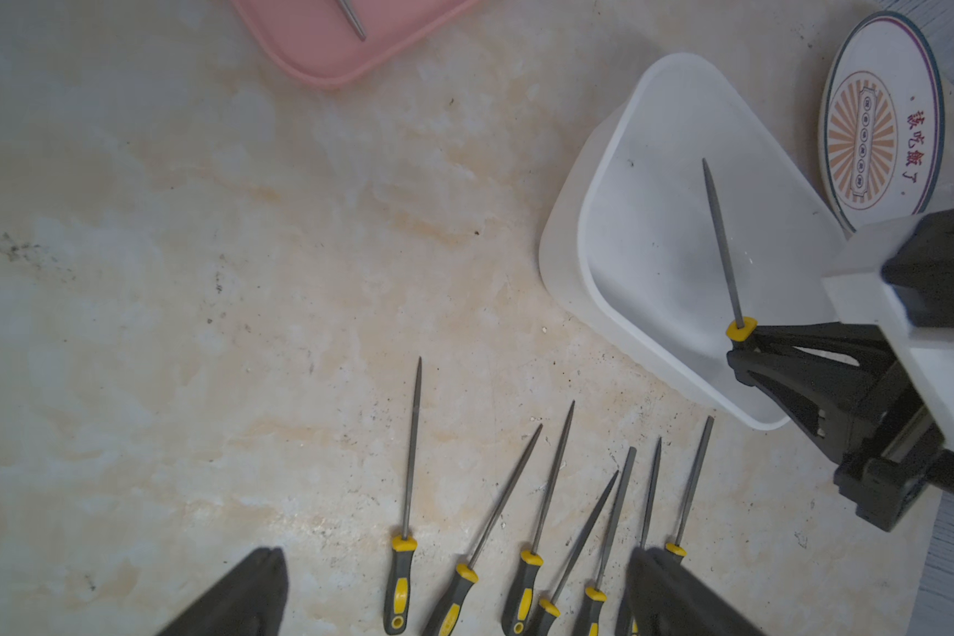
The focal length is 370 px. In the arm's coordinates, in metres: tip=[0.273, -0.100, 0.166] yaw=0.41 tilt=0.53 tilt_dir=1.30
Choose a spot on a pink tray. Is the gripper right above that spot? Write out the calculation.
Pink tray: at (303, 33)
Going straight down, the gripper lands at: (359, 411)
Gap right in the image ~ -0.030 m
Gap up in the image ~ 0.208 m
Image right, in the arm's axes = (cos(yaw), sin(yaw)) = (cos(0.41), sin(0.41)) = (0.917, 0.399)
Image up, in the arm's axes = (-sin(yaw), cos(yaw)) = (-0.399, 0.917)
Move = gap right * image right + gap up * image up = -0.030 * (0.917, 0.399) + 0.208 * (-0.399, 0.917) = (-0.111, 0.179) m
Goal = tip + move = (0.273, -0.100) + (-0.111, 0.179) = (0.162, 0.079) m
Distance to move = sqrt((-0.111)**2 + 0.179**2) = 0.211 m
Lined up (within 0.02 m)? 0.211 >= 0.02, so no
